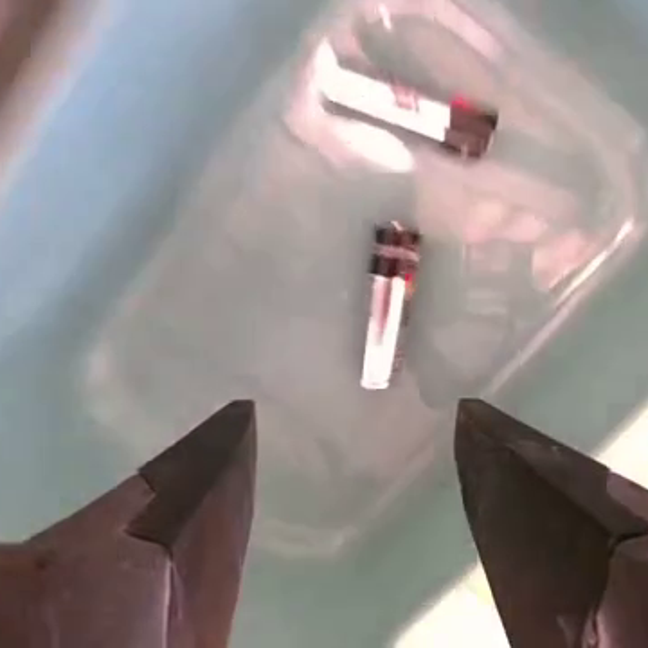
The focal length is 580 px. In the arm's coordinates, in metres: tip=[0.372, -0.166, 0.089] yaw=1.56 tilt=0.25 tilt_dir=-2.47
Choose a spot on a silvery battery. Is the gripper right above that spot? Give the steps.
Silvery battery: at (386, 308)
Spot straight below the gripper: (368, 346)
Error right in the picture ~ 0.005 m
Error up in the picture ~ 0.013 m
Picture right, in the arm's axes = (cos(yaw), sin(yaw)) = (cos(1.56), sin(1.56)) = (0.011, 1.000)
Picture up, in the arm's axes = (-sin(yaw), cos(yaw)) = (-1.000, 0.011)
Move = error right * picture right + error up * picture up = 0.005 * (0.011, 1.000) + 0.013 * (-1.000, 0.011) = (-0.013, 0.005) m
Target = tip + move = (0.372, -0.166) + (-0.013, 0.005) = (0.359, -0.161) m
Distance to move = sqrt((-0.013)**2 + 0.005**2) = 0.014 m
Lined up (within 0.02 m)? 0.014 < 0.02, so yes
